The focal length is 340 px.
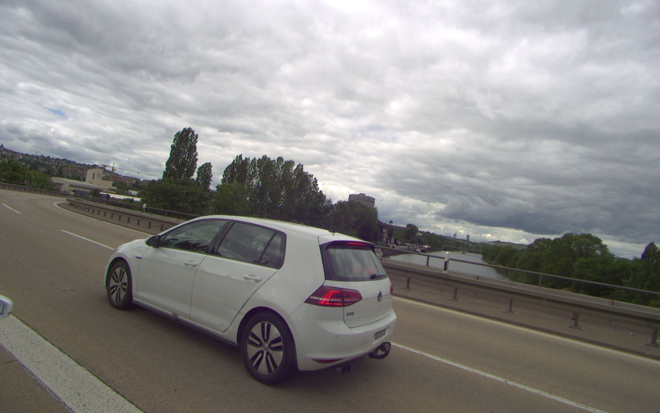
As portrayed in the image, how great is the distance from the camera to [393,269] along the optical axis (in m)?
3.83

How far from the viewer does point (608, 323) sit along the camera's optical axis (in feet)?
26.8

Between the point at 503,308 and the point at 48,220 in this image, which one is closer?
the point at 503,308

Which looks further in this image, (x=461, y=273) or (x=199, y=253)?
(x=461, y=273)

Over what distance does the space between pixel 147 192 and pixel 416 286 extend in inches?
2265

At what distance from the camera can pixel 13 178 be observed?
5434 centimetres

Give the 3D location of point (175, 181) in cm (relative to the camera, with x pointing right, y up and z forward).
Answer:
(-2755, 573, 5991)

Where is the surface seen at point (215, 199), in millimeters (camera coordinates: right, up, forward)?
(-26350, 3501, 76664)

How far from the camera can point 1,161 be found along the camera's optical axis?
54741 millimetres

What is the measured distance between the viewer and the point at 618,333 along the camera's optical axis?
7623 mm

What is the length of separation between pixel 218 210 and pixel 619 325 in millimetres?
69847

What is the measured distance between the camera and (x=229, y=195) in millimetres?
70049

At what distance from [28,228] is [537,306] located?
15138mm

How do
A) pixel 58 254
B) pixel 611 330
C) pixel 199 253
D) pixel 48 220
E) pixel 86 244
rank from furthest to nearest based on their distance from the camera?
pixel 48 220 > pixel 86 244 > pixel 611 330 > pixel 58 254 > pixel 199 253

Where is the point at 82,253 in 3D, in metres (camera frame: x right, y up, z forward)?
(-5.80, -0.85, 7.89)

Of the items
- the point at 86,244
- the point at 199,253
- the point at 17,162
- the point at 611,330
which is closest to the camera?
the point at 199,253

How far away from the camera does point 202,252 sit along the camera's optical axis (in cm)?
384

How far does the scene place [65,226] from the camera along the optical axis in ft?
43.5

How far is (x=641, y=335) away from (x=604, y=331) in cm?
93

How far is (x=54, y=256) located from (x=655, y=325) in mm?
12300

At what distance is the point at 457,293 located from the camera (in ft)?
29.9

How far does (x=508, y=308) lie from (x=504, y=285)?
1036 mm

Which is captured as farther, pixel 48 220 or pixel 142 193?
pixel 142 193
